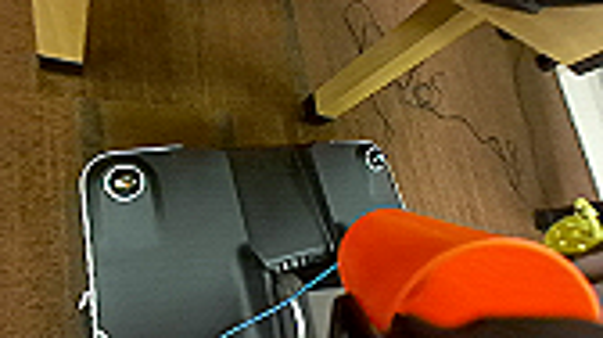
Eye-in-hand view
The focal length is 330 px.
**how far the wooden floor @ (181, 73) from the table leg @ (396, 62)**
about 57.1 cm

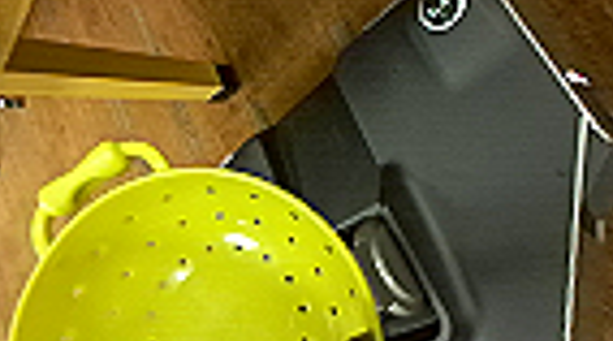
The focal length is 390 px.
**how far the surface at (15, 75) from the yellow perforated colander @ (183, 287)**
about 70.2 cm

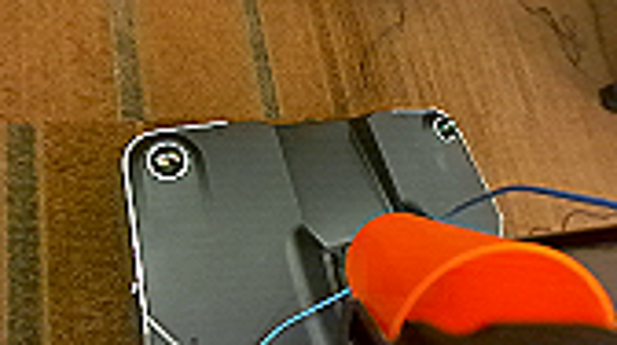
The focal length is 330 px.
**how far the surface at (152, 155) from the orange bowl @ (460, 277)**
about 41.7 cm

